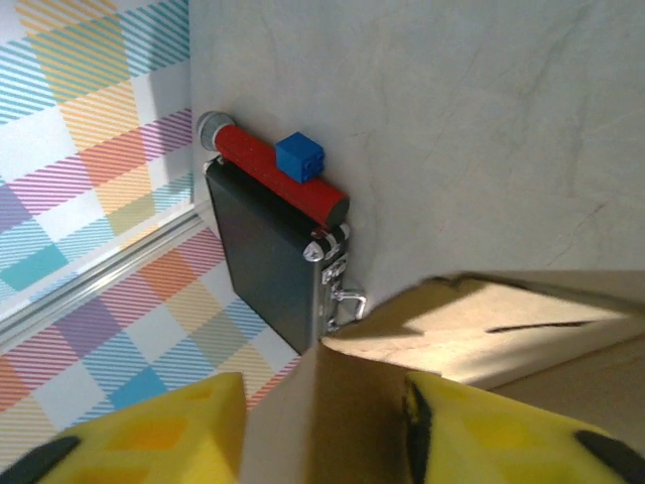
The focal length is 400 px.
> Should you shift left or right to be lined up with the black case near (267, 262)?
Left.
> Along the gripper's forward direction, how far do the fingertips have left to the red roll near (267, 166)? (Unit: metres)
0.368 metres.
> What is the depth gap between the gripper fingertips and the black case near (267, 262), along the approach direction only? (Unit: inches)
15.1 inches.
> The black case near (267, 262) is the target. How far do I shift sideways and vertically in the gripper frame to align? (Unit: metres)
Left: 0.069 metres, then down: 0.177 metres.
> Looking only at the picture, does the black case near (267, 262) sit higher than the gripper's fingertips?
Yes.
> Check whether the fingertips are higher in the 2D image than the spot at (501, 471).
Yes.
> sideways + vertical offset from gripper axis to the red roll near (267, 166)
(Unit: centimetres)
Left: 6.0 centimetres, then down: 4.7 centimetres.
